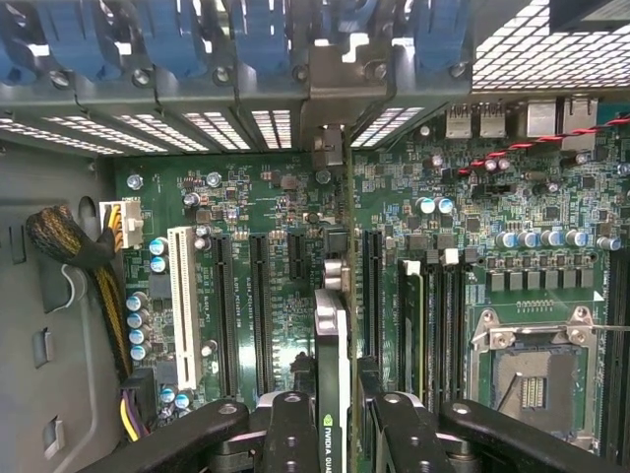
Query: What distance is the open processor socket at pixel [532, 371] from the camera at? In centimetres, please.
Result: 22.7 cm.
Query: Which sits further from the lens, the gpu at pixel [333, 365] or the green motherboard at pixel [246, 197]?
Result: The green motherboard.
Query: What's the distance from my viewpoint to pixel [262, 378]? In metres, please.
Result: 0.220 m.
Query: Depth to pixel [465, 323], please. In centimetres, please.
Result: 22.2 cm.
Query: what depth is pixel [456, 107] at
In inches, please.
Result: 7.6 in.
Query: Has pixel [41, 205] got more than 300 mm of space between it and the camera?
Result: Nope.
